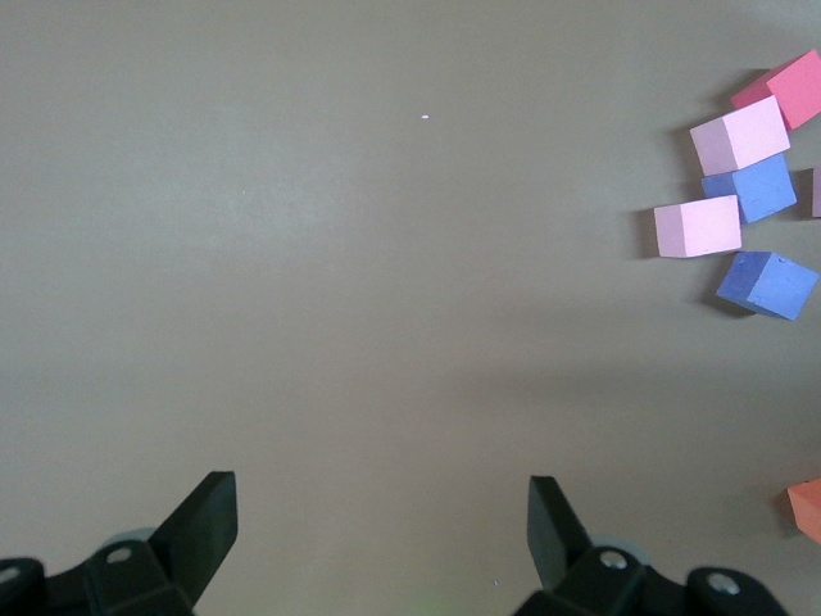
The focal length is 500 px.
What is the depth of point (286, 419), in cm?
64.0
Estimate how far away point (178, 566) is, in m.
0.116
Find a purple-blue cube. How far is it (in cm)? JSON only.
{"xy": [765, 282], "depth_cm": 56.3}
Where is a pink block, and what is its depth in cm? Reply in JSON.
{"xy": [748, 135], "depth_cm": 54.0}
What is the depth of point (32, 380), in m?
0.630
